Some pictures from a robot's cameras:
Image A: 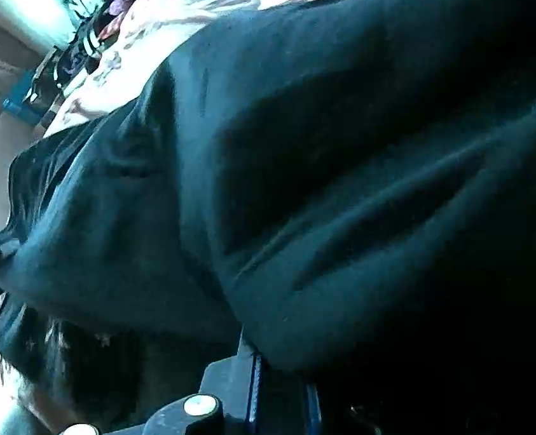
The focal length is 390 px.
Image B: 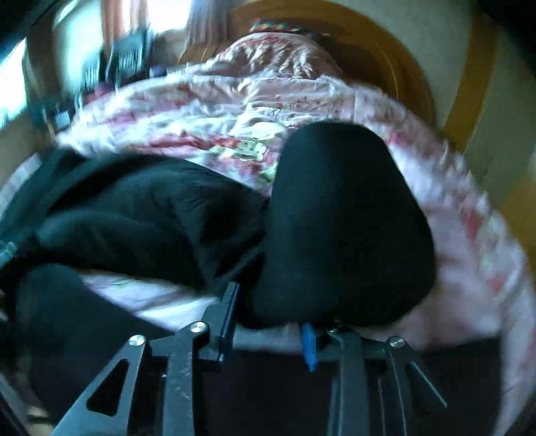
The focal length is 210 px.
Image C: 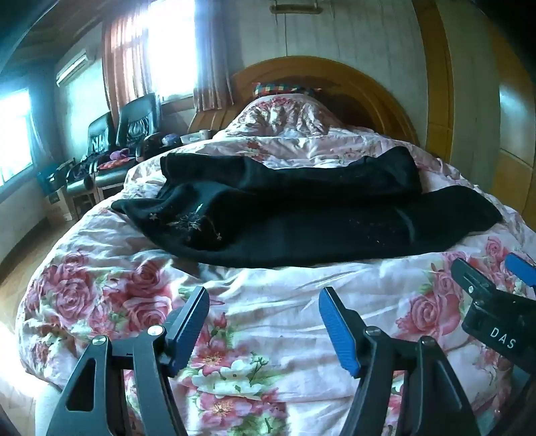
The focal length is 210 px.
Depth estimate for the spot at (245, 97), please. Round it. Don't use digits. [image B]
forty-five centimetres
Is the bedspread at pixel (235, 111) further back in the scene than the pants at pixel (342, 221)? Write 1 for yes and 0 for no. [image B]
1
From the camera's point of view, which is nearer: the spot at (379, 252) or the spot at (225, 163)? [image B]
the spot at (379, 252)
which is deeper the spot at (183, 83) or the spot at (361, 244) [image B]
the spot at (183, 83)
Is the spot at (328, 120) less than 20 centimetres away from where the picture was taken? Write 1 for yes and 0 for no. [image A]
1
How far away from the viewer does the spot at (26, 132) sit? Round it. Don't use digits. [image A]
two hundred ninety-three centimetres
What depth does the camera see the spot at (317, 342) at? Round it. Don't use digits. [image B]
seven centimetres
